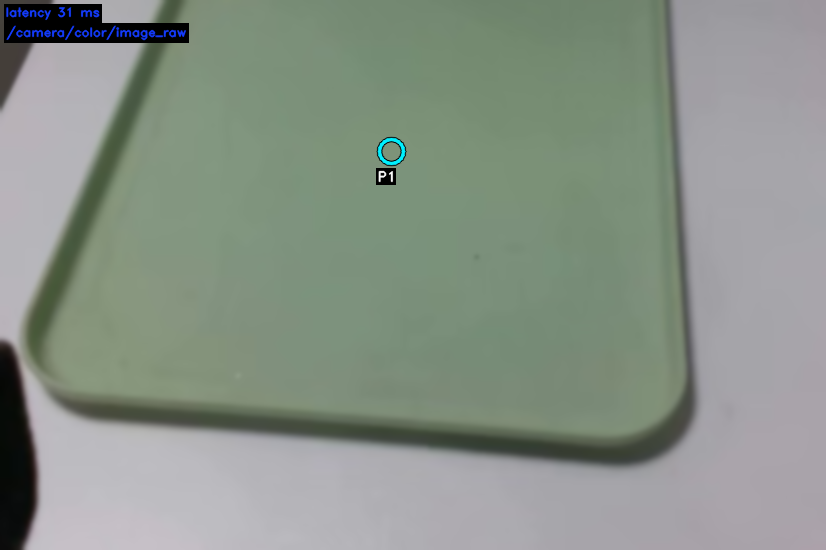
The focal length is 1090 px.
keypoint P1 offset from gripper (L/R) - 2.4 cm to the left.
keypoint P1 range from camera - 52.3 cm.
